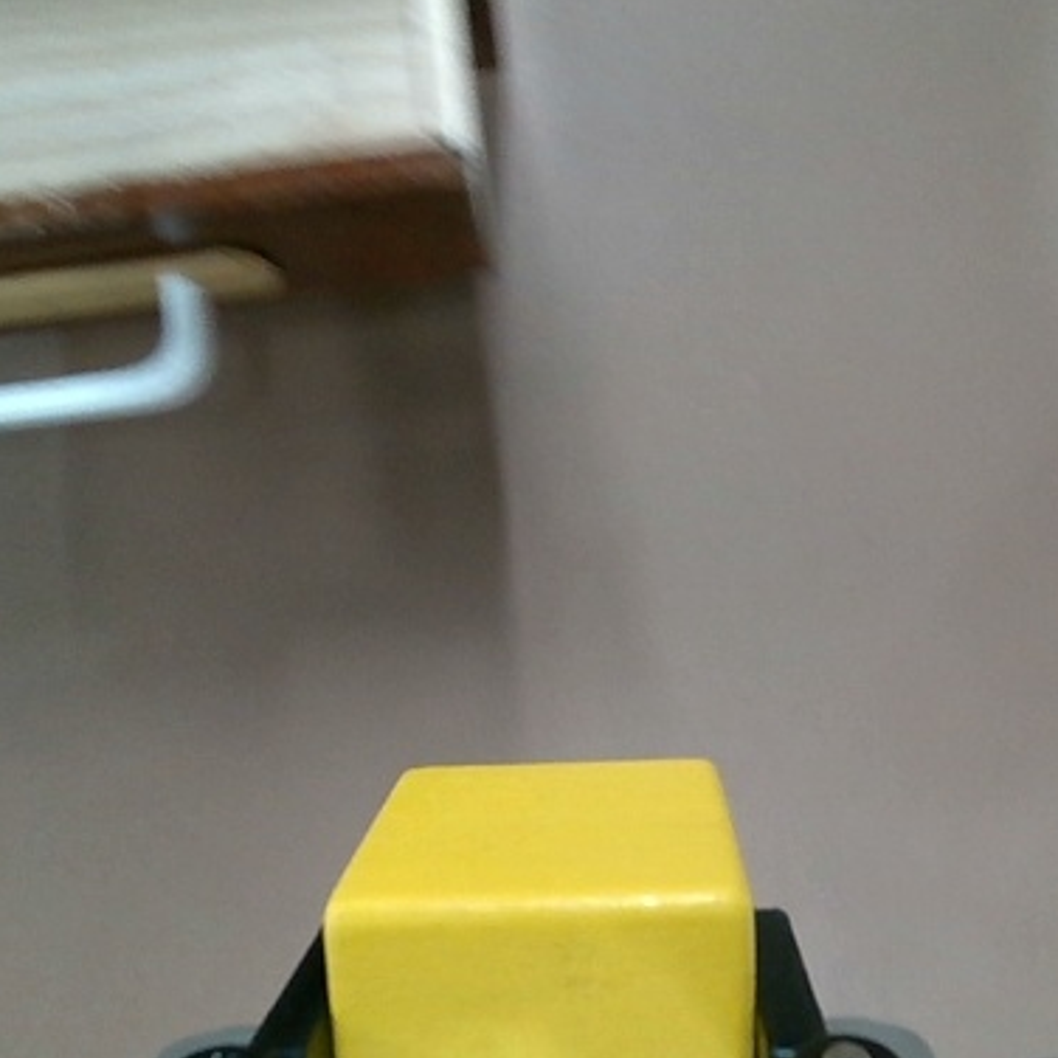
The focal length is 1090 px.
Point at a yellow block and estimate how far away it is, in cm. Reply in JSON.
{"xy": [538, 929], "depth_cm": 12.7}
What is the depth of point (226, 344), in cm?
43.2
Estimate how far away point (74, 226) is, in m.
0.259
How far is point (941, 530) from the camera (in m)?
0.438
